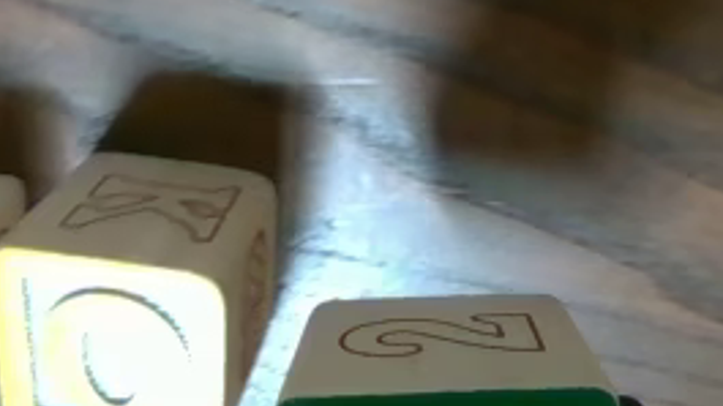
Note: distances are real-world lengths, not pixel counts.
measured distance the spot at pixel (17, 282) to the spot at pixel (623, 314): 9 centimeters
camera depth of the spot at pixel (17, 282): 11 centimeters
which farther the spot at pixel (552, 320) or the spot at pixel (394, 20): The spot at pixel (394, 20)
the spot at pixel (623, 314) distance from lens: 14 centimeters
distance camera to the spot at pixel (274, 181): 14 centimeters
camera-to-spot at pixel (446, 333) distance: 9 centimeters
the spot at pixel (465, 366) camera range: 8 centimeters
